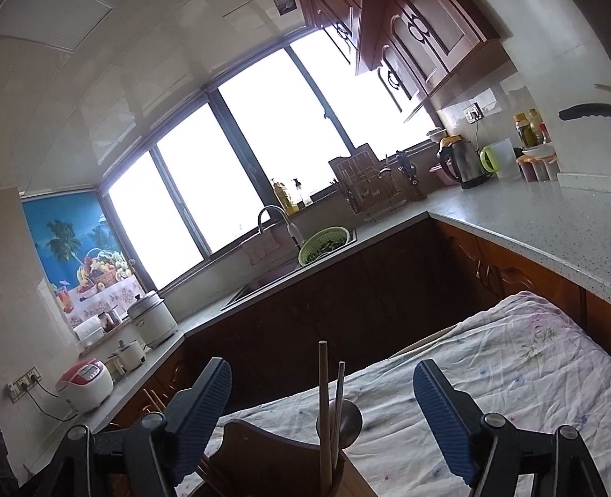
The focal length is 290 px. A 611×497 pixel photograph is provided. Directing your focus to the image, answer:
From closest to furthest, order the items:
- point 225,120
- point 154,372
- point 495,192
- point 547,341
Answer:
point 547,341, point 495,192, point 154,372, point 225,120

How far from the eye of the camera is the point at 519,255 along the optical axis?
499 mm

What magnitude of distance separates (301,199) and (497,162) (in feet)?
3.952

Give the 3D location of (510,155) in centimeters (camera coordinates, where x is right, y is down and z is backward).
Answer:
(78.9, -39.4, -88.1)

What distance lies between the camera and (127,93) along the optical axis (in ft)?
4.540

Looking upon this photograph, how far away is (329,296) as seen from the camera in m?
1.314

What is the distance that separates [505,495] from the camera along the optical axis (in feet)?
0.112

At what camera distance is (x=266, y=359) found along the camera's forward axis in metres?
1.436

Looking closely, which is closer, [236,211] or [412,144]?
[412,144]

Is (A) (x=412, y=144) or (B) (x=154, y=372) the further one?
(A) (x=412, y=144)

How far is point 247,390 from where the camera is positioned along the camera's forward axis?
4.919 feet

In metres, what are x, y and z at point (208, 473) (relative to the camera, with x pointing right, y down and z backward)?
(-0.094, 0.202, -0.194)

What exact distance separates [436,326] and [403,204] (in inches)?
27.55

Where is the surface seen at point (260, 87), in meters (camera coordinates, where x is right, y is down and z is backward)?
(-0.344, -1.207, -1.900)

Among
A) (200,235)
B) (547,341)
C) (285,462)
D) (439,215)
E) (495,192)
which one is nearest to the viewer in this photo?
(285,462)

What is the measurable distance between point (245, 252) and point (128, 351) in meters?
0.996

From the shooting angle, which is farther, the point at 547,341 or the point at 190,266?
the point at 190,266

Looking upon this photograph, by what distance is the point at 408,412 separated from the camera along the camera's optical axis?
31.7cm

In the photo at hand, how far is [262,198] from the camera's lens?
6.673 feet

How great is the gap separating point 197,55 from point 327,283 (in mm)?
1645

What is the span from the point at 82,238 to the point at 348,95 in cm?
227.2

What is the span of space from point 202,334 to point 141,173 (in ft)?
5.150

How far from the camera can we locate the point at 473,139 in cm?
139.0
